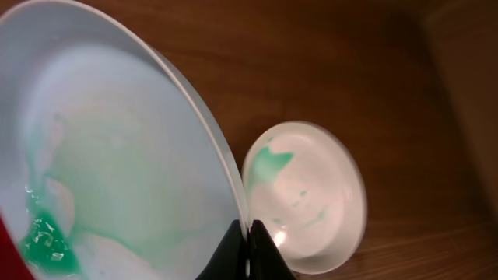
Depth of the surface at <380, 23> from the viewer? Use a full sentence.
From where the picture was taken, the surface at <380, 23> is about 569 mm away.
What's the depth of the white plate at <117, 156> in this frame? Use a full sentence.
The range from the camera to the white plate at <117, 156> is 123 mm.
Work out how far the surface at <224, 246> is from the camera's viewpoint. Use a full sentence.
By my estimate, the surface at <224, 246> is 70 mm from the camera.
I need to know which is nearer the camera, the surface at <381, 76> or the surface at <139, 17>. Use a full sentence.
Between the surface at <139, 17> and the surface at <381, 76>, the nearer to the camera turns out to be the surface at <139, 17>.
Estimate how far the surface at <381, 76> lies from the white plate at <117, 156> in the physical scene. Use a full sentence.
From the white plate at <117, 156> to the surface at <381, 76> it is 522 mm.
